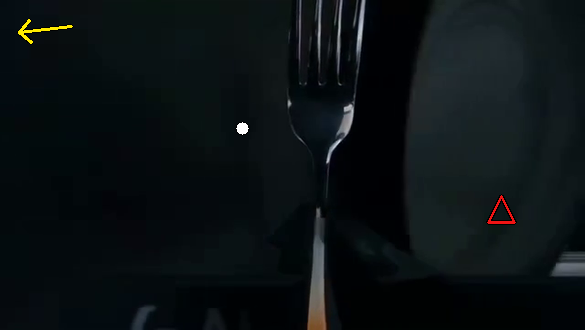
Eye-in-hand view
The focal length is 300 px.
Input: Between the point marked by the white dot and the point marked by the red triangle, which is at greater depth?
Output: The point marked by the red triangle
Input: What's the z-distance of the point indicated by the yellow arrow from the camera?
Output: 0.085m
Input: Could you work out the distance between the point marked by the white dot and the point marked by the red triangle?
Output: 0.243m
